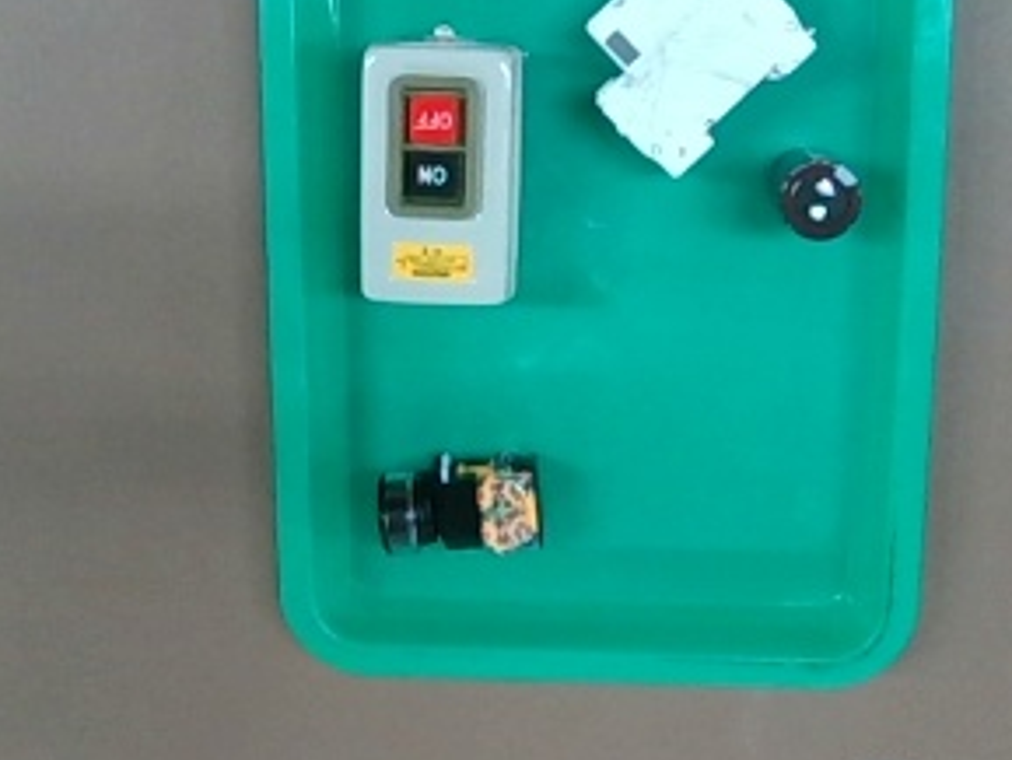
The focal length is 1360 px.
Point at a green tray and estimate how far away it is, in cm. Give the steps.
Pixel: (607, 586)
Edge pixels: (269, 263), (941, 274)
Size in the image = √((941 − 269)² + (274 − 263)²) = 672 px
Actual size ≈ 26.3 cm
Distance from the camera = focal length × actual size / size in the image = 1360 × 26.3 / 672 = 53.2 cm
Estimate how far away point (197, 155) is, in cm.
56.2
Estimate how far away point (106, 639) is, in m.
0.61
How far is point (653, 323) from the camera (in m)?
0.56
